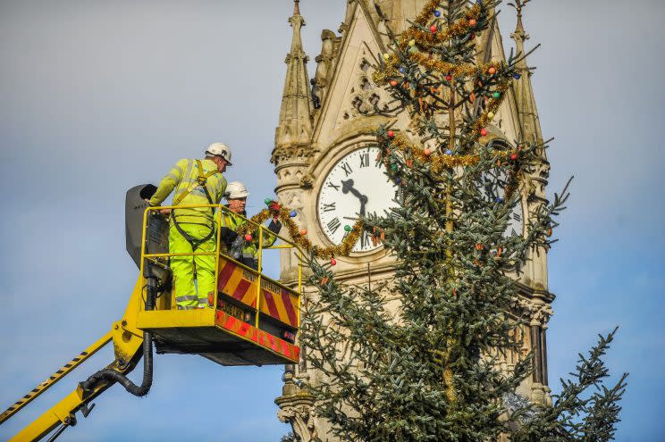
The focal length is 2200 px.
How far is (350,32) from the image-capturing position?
40344 millimetres

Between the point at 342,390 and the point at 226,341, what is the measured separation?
196cm

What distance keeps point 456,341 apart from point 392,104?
12.8 meters

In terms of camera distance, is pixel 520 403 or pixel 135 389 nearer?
pixel 135 389

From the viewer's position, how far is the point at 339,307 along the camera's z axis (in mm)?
27109

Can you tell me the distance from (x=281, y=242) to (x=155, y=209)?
15.3m

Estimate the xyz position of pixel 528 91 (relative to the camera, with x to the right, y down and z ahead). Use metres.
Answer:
(3.68, -2.43, 41.22)

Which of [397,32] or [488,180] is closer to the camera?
[488,180]

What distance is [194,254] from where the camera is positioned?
2509 centimetres

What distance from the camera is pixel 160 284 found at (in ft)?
84.4

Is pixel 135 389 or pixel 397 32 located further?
pixel 397 32

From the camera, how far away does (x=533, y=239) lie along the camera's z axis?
27.2 m

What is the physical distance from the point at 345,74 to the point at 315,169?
197cm

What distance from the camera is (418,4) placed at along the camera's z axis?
132 feet

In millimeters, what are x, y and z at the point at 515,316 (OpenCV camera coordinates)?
(3179, 1663, 38219)

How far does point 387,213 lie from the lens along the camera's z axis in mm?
27844

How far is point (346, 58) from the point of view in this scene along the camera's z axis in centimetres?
4031

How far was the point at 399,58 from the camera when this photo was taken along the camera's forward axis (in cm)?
2845

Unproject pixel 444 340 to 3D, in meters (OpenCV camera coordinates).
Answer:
(1.38, 1.48, 27.09)

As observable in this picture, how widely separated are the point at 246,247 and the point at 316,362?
167 cm

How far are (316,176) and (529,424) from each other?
43.9 ft
